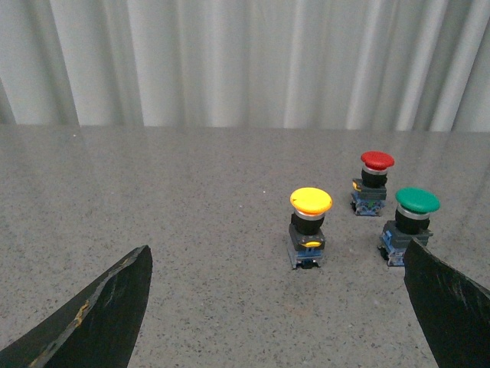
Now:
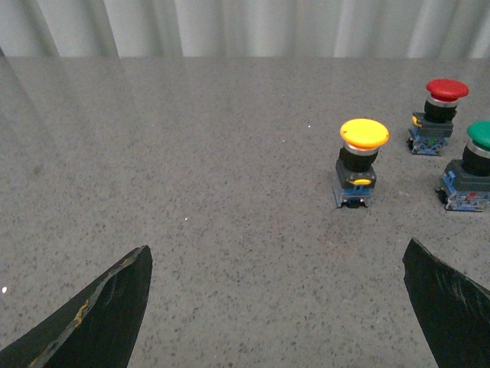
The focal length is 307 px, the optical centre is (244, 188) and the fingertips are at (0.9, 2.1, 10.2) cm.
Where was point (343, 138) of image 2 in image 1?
[292, 205]
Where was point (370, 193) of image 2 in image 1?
[321, 254]
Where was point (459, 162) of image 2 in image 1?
[393, 223]
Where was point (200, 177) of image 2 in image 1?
[160, 244]
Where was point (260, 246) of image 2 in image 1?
[221, 312]
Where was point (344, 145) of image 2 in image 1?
[295, 211]
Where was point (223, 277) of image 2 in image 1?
[184, 348]
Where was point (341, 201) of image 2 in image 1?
[296, 262]
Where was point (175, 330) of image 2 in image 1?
out of view
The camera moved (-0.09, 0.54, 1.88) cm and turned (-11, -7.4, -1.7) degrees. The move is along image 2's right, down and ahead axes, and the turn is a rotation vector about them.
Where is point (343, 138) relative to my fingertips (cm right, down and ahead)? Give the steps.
In image 1: (292, 205)
Lens distortion: small
Corrected for the turn = (292, 205) rotated by (11, 7.4, 1.7) degrees = (335, 147)
Disparity in y = 147 - 138 = 9 px, too small to triangulate
Depth by eye ≈ 25.2 cm
Right of the camera = (x - centre x) · depth / focal length = (343 - 244) · 25.2 / 307 = 8.1 cm
Down from the camera = (y - centre y) · depth / focal length = (138 - 188) · 25.2 / 307 = -4.1 cm
From the fingertips = (right, down, depth) - fingertips = (8.1, -4.1, 25.2) - (0.9, 2.1, 10.2) = (7.2, -6.2, 15.0) cm
Would the fingertips close on that exact spot? no
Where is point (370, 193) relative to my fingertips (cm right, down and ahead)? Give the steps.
In image 1: (321, 254)
Lens distortion: small
Corrected for the turn = (321, 254) rotated by (11, 7.4, 1.7) degrees = (361, 198)
Disparity in x = 361 - 370 = -9 px, too small to triangulate
Depth by eye ≈ 27.2 cm
Right of the camera = (x - centre x) · depth / focal length = (370 - 244) · 27.2 / 307 = 11.2 cm
Down from the camera = (y - centre y) · depth / focal length = (193 - 188) · 27.2 / 307 = 0.4 cm
From the fingertips = (right, down, depth) - fingertips = (11.2, 0.4, 27.2) - (0.9, 2.1, 10.2) = (10.3, -1.7, 17.0) cm
Would the fingertips close on that exact spot? no
